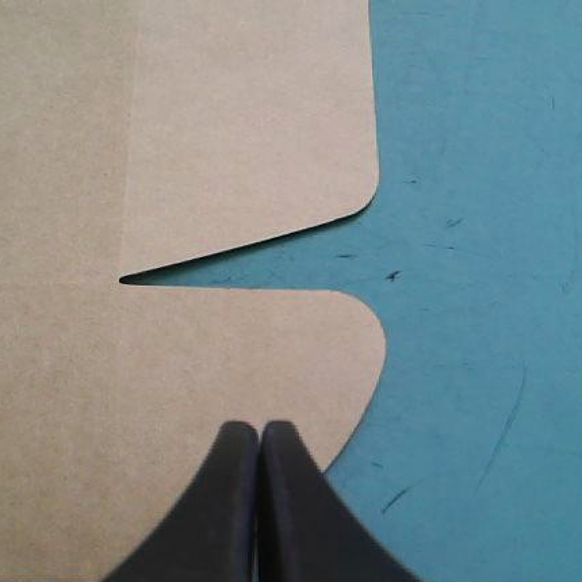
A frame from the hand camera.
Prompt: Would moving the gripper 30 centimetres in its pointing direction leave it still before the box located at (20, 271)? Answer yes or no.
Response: No

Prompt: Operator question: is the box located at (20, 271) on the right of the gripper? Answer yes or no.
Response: No

